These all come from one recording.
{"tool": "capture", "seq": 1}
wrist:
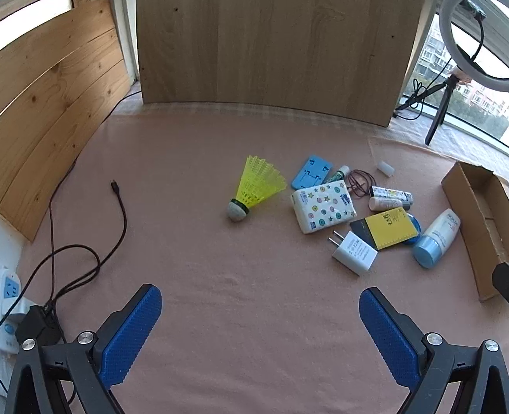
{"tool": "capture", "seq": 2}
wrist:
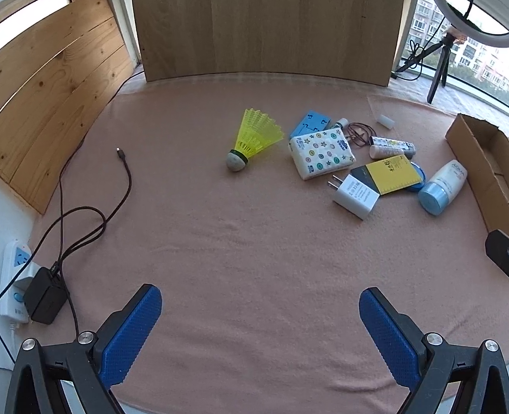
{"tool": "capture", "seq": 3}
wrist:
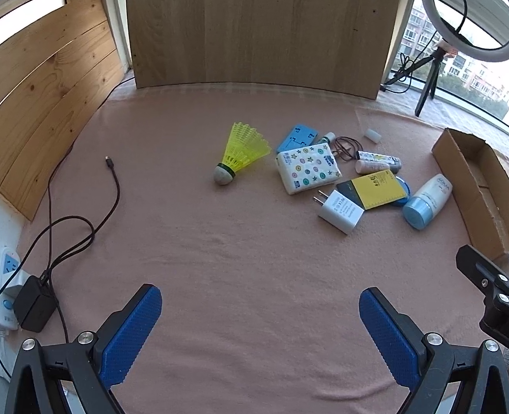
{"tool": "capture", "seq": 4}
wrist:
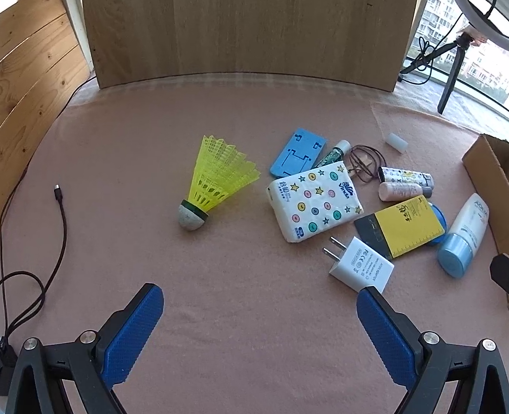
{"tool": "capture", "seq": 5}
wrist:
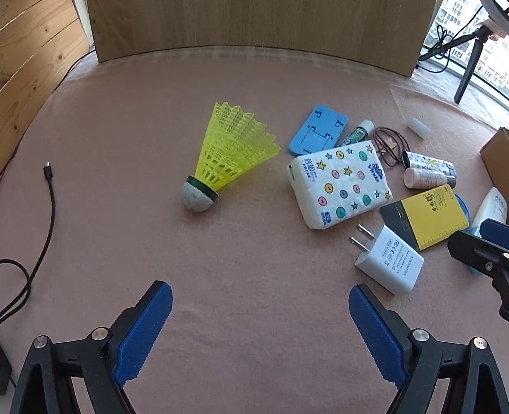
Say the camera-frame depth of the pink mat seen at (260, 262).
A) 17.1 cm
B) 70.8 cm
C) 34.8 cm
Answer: A
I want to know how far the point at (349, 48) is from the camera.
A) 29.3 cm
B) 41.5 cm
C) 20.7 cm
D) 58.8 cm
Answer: A
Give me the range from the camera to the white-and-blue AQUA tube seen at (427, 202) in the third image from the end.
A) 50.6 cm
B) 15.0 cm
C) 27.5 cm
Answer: C
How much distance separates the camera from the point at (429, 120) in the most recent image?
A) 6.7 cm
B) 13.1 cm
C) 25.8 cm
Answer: C
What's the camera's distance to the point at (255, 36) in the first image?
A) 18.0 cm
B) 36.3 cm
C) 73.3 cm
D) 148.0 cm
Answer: B
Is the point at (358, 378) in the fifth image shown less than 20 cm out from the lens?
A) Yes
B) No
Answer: A
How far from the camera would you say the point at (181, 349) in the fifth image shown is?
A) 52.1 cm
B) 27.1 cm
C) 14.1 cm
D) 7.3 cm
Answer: C
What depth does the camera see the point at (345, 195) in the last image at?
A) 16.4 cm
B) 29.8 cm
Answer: A
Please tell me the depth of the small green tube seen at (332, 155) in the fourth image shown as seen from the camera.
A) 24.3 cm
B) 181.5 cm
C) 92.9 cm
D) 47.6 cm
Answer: A
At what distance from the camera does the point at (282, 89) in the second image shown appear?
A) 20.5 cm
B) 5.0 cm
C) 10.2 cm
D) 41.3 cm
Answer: D
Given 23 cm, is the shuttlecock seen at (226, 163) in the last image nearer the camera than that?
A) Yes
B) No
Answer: A
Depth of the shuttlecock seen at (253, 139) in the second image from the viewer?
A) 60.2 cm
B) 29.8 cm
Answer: B
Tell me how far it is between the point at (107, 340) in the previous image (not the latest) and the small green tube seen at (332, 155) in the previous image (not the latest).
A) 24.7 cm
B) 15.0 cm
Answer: A
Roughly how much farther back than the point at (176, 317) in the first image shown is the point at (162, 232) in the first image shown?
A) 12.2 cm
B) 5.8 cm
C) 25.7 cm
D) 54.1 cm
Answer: B
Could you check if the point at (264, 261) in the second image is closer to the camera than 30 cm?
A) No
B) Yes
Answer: B
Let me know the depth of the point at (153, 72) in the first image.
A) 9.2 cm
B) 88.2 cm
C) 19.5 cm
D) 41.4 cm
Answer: D
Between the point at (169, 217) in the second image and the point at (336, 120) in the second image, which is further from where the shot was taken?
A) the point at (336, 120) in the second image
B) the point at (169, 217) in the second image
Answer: A
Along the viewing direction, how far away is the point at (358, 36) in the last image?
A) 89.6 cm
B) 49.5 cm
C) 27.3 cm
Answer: C
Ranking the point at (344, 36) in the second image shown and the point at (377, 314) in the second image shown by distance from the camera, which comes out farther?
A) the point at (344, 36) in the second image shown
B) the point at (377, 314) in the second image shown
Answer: A
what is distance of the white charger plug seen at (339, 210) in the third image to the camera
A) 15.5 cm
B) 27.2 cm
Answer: B
